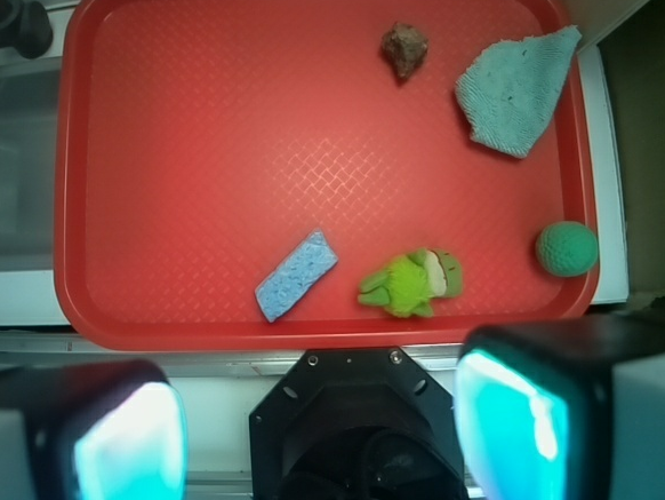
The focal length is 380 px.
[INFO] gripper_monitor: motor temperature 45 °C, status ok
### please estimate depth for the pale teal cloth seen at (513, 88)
About 11.6 inches.

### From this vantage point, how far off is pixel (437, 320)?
About 11.1 inches.

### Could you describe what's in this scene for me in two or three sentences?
A red tray with rounded corners holds a handful of small items: a brown rock-like lump, a teal cloth, a light blue sponge-like piece, a green plush toy and a green ball. Dark gripper parts with bright, glowing cyan-white areas show at the bottom of the view. Pale surfaces and other equipment surround the tray.

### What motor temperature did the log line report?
The log line reported a motor temperature of 45 °C.

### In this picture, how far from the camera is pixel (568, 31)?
10.9 inches.

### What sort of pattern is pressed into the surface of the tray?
A crisscross, basket-weave-like texture

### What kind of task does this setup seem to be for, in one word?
Grasping

